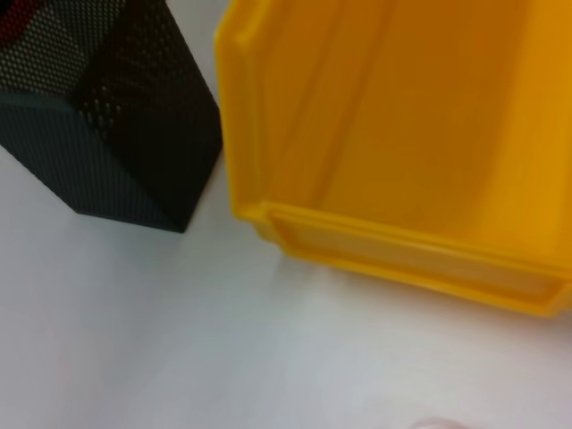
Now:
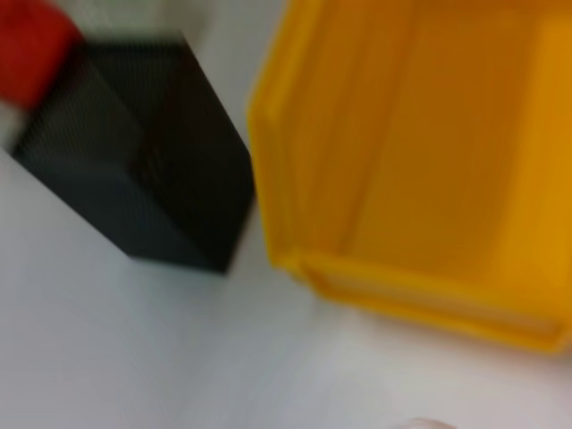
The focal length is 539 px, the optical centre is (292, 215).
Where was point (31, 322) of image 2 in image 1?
out of view
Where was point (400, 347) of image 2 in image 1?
[375, 310]
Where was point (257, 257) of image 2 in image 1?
[220, 213]
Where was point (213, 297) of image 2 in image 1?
[169, 255]
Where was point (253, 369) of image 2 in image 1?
[212, 333]
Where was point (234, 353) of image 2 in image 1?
[191, 316]
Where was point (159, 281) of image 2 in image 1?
[108, 236]
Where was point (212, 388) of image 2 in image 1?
[165, 354]
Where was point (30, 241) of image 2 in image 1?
out of view
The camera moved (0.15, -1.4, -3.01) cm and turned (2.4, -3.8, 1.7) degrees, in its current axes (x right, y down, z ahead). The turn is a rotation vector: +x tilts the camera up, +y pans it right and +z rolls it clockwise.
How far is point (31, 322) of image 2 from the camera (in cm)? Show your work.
Match in image 1: out of view, so can't triangulate
Depth ~ 35.5 cm
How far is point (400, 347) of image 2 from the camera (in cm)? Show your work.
Match in image 1: (375, 310)
Lens distortion: small
Corrected for the turn = (375, 310) rotated by (-2.4, 3.8, -1.7) degrees = (416, 332)
Parallax in x = 416 - 400 = 16 px
Pixels from centre = 416 - 292 = 124 px
Depth = (focal length * move right - pixels from centre * move ahead) / parallax = (539 * 0.15 - 124 * (-3.01)) / 16 = (80.85 - (-373.24)) / 16 = 454.09 / 16 = 28.4 cm
